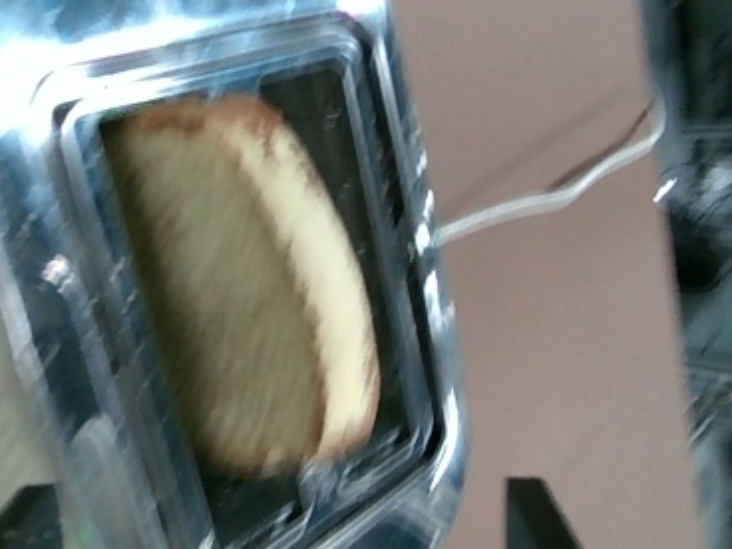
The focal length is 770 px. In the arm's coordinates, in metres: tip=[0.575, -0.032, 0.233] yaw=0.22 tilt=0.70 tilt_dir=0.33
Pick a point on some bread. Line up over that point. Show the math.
Bread: pixel (255, 297)
Where the gripper would land: (158, 430)
Gap right in the picture ≈ 0.014 m
Gap up in the picture ≈ 0.038 m
Picture right, in the arm's axes = (cos(yaw), sin(yaw)) = (cos(0.22), sin(0.22)) = (0.976, 0.218)
Picture up, in the arm's axes = (-sin(yaw), cos(yaw)) = (-0.218, 0.976)
Move = gap right × picture right + gap up × picture up = 0.014 × (0.976, 0.218) + 0.038 × (-0.218, 0.976) = (0.005, 0.040) m
Target = tip + move = (0.575, -0.032) + (0.005, 0.040) = (0.580, 0.008) m
Length of the move = √(0.005² + 0.040²) = 0.040 m
Lined up already (within 0.02 m)? 0.040 ≥ 0.02, so no
